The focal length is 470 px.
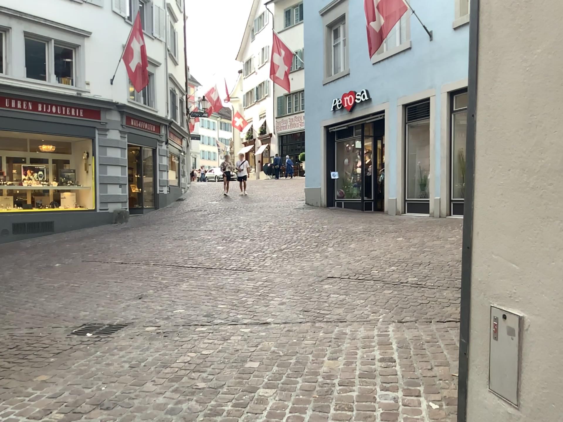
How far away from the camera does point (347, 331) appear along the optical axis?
3.73 meters

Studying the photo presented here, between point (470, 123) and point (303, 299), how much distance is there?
3.52 metres

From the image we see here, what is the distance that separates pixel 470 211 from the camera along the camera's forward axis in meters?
1.71

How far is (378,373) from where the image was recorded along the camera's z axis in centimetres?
288

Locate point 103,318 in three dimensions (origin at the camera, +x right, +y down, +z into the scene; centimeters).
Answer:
(-177, 110, 477)

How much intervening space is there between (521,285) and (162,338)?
314 centimetres

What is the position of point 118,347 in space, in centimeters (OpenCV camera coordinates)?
(-127, 109, 375)

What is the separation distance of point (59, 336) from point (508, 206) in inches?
155

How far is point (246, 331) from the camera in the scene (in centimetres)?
397

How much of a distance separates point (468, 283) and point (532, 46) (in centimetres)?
83

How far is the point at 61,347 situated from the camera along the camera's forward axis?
3.82 meters

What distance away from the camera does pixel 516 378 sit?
1.48m

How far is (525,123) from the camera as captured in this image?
1.46m

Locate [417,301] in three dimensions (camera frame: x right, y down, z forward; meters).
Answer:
(1.35, 0.86, 4.48)

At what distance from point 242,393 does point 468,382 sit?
1410 millimetres

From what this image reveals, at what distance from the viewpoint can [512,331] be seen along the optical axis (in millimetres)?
1501

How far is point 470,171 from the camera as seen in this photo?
1702 mm

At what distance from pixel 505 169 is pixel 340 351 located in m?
2.11
